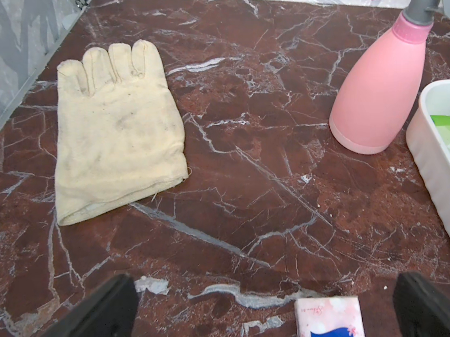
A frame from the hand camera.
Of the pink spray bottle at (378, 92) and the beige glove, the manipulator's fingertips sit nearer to the pink spray bottle.
